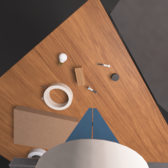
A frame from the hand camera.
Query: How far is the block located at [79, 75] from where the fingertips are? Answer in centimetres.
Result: 19.0 cm.
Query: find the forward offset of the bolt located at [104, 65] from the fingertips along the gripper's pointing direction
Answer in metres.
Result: 0.209 m.
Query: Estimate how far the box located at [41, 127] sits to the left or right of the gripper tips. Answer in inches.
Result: Left: 7.9 in.
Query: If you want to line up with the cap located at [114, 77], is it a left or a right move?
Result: Right.
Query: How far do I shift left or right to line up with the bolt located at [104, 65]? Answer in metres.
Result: Right: 0.035 m.
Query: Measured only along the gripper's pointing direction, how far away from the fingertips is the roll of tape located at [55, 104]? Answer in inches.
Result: 7.6 in.
